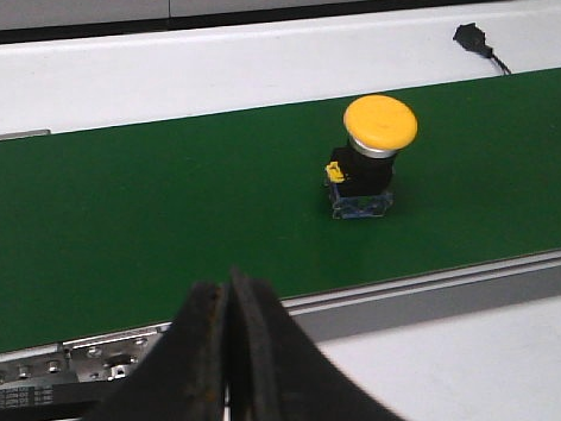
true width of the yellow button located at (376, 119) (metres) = 0.04
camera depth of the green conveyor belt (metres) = 0.35
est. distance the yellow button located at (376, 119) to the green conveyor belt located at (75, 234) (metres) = 0.18
